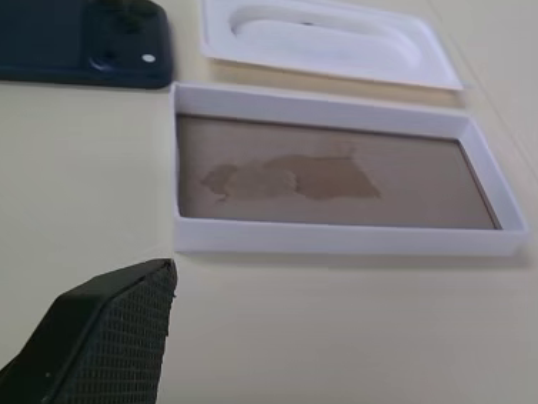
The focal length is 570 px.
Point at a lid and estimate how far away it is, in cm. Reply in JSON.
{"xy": [260, 26], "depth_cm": 35.7}
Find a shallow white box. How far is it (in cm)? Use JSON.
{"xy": [229, 103], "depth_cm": 29.0}
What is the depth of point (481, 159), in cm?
31.1
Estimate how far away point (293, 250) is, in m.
0.243
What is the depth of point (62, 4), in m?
0.316
